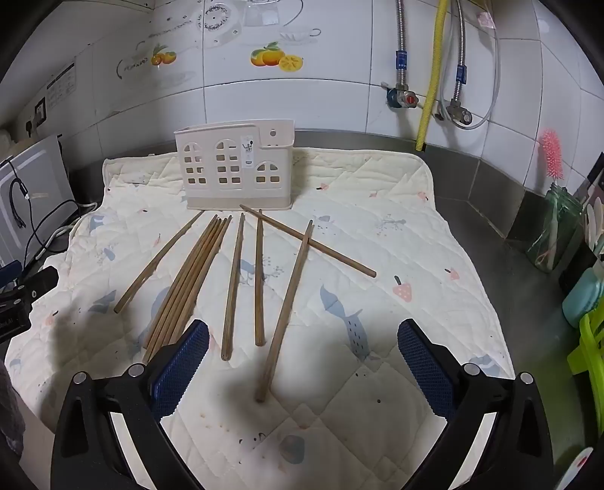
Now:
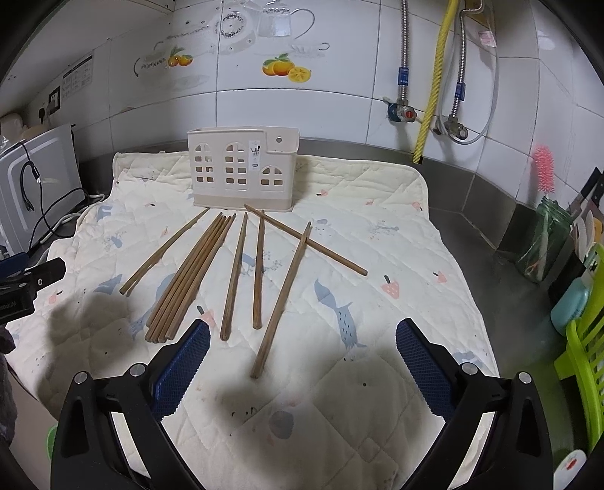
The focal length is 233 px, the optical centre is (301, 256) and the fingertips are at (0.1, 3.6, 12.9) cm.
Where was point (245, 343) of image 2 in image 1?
[249, 363]
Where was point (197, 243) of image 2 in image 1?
[192, 251]
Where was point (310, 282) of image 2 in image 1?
[315, 289]
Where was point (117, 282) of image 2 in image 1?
[112, 299]
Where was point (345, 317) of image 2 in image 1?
[355, 327]
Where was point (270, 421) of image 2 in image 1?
[280, 447]
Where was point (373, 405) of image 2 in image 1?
[388, 422]
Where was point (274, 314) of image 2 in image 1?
[278, 328]
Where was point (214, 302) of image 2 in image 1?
[213, 318]
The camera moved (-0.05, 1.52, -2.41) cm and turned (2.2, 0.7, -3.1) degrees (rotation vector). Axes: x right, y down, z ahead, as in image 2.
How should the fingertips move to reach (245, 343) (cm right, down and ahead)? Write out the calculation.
In image 1: (249, 363)
Lens distortion: too large to triangulate
Depth by eye ≈ 20.0 cm
Right of the camera ≈ -5.1 cm
Down from the camera ≈ 8.1 cm
From the fingertips = (right, down, depth) - fingertips = (-5.1, 8.1, 20.0) - (0.1, 3.6, 12.9) = (-5.2, 4.5, 7.1) cm
Between the fingers? no
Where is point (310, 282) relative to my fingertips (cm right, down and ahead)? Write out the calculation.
In image 1: (315, 289)
Lens distortion: small
With the camera's turn undone = (315, 289) rotated by (-2.2, -0.7, 3.1) degrees = (310, 299)
Parallax in y = 299 - 282 = 17 px
Pixels from centre = 299 - 256 = 43 px
Depth = (focal length × move down - pixels from centre × move ahead) / parallax = (233 × 1.52 - 43 × (-2.41)) / 17 = (354.16 - (-103.63)) / 17 = 457.79 / 17 = 26.9 cm
Right of the camera = (x - centre x) × depth / focal length = (310 - 301) × 26.9 / 233 = 1.0 cm
Down from the camera = (y - centre y) × depth / focal length = (282 - 256) × 26.9 / 233 = 3.0 cm
From the fingertips = (right, down, depth) - fingertips = (1.0, 3.0, 26.9) - (0.1, 3.6, 12.9) = (0.9, -0.6, 14.0) cm
Between the fingers? no
